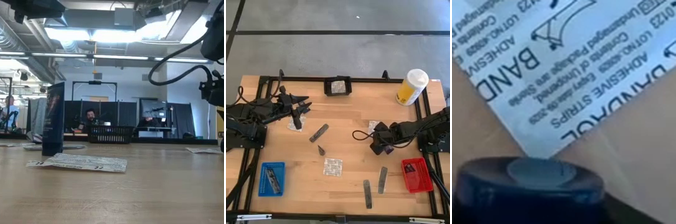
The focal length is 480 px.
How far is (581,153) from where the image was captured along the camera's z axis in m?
0.112

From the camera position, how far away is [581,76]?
0.364ft

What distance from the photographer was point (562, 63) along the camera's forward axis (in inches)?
4.35

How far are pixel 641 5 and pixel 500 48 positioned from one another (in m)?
0.033

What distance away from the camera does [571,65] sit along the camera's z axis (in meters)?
0.111

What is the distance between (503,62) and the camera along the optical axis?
0.109m

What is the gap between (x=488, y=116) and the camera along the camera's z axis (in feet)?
0.358

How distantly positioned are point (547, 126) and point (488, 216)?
3.1cm

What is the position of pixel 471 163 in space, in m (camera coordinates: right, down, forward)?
(-0.019, 0.011, 0.098)

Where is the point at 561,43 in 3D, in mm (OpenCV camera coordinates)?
(-1, -16, 111)

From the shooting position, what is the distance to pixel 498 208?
0.276ft

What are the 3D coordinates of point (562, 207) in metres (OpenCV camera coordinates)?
(-0.001, 0.017, 0.086)

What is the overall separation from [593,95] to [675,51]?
2.1 centimetres

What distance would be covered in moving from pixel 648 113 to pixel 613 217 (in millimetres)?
31

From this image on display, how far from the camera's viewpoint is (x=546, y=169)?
9.9cm

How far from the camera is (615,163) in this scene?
0.371 feet
